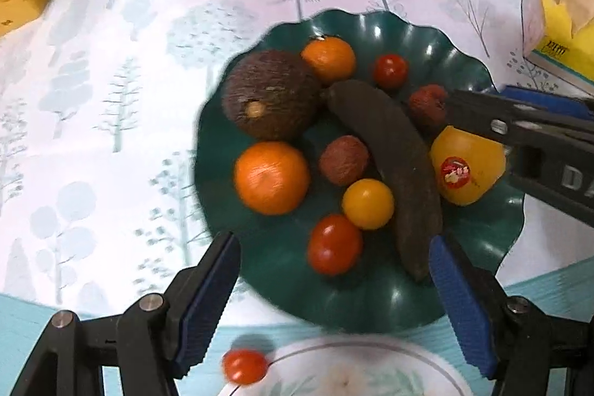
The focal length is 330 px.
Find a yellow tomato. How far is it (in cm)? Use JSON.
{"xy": [367, 202], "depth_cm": 19.0}
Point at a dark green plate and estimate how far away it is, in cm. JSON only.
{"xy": [376, 297], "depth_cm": 19.6}
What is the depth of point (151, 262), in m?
0.203
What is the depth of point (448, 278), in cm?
9.8
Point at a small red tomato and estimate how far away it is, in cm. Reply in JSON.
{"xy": [334, 240], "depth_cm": 18.9}
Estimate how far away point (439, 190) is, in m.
0.208
